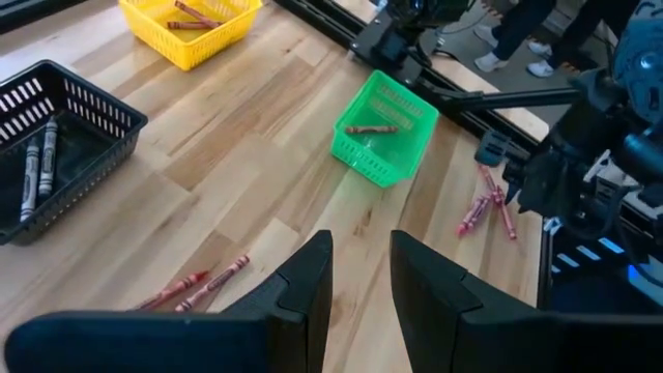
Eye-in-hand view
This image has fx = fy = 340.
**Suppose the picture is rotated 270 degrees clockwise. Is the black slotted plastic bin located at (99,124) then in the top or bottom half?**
bottom

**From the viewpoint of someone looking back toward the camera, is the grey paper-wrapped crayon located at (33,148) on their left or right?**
right

